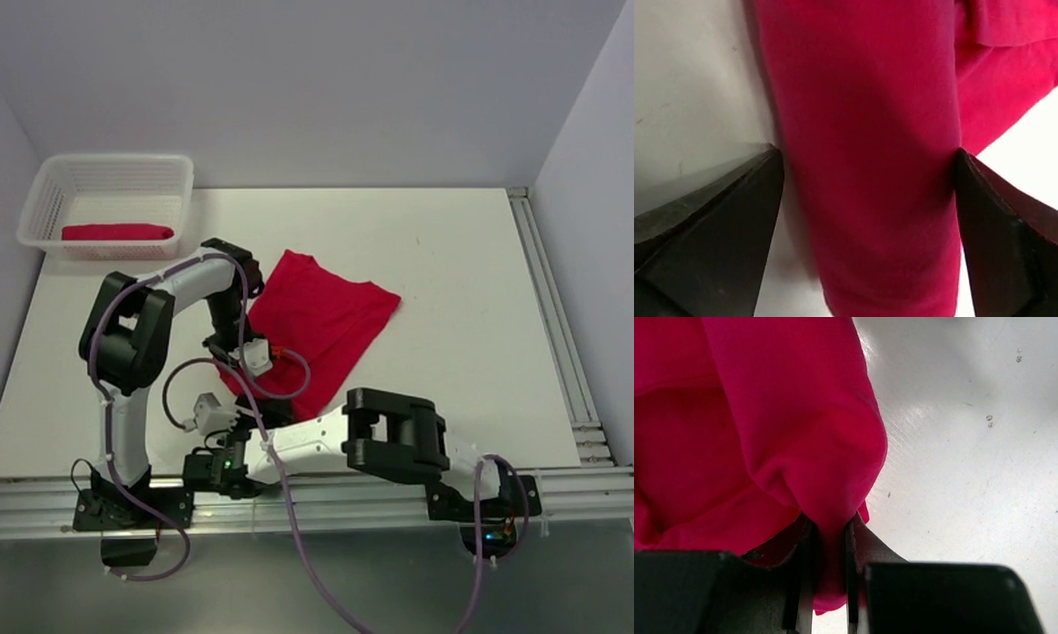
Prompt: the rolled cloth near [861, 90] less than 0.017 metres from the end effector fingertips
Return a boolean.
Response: false

